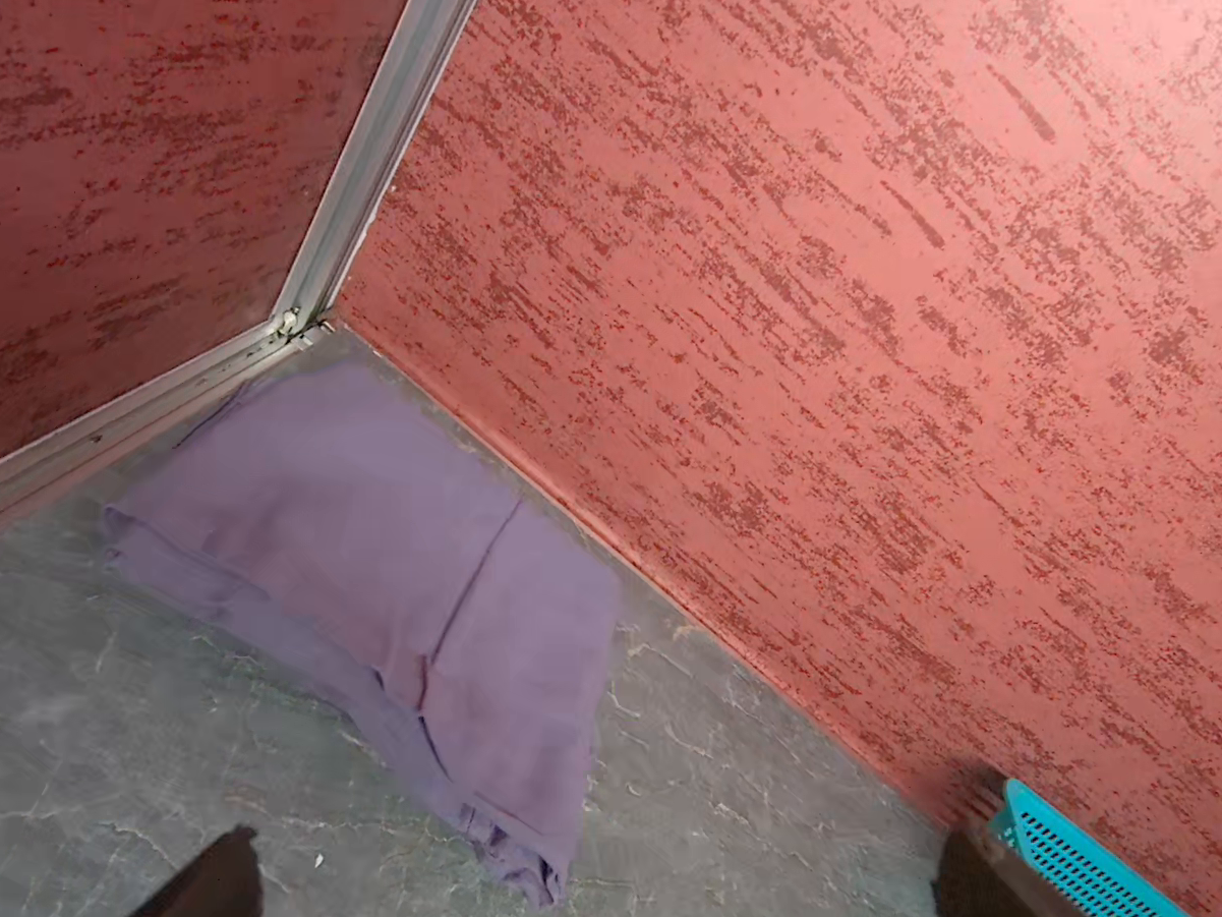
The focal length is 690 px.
(1) Starting from the teal basket near (1112, 895), which way in the image do you go to reach the purple cloth near (318, 525): up or down?
Solution: up
(2) Moving the purple cloth near (318, 525) horizontally to reach the teal basket near (1112, 895): right or left?
Solution: right
(3) Is the teal basket near (1112, 895) positioned nearer to the camera than the purple cloth near (318, 525), or farther away from it? Answer with closer or farther.
Solution: farther
